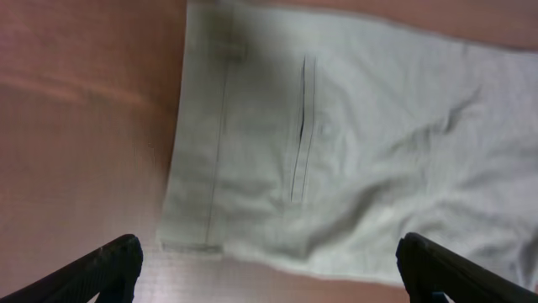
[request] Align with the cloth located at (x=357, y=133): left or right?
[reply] Right, that's it.
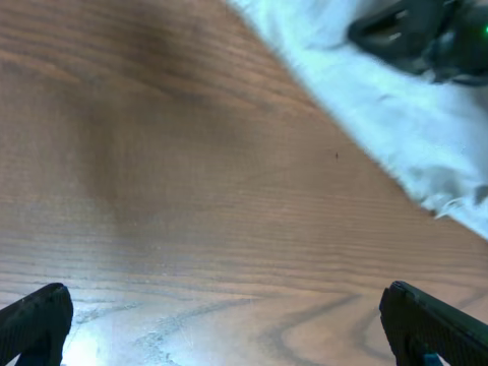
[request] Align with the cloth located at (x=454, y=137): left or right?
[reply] Right, that's it.
